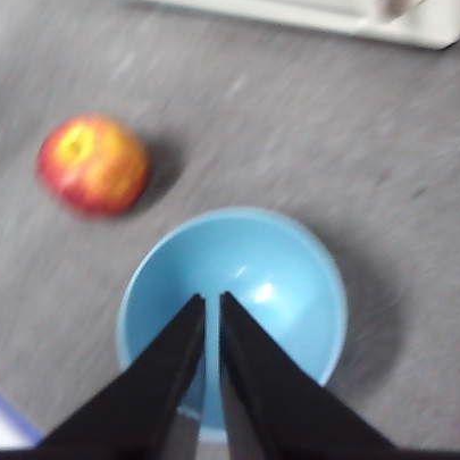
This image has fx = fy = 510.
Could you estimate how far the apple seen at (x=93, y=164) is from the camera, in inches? 13.7
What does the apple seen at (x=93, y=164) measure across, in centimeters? 7.9
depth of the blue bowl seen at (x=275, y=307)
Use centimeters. 30.9
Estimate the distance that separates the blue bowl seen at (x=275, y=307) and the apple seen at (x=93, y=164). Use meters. 0.153
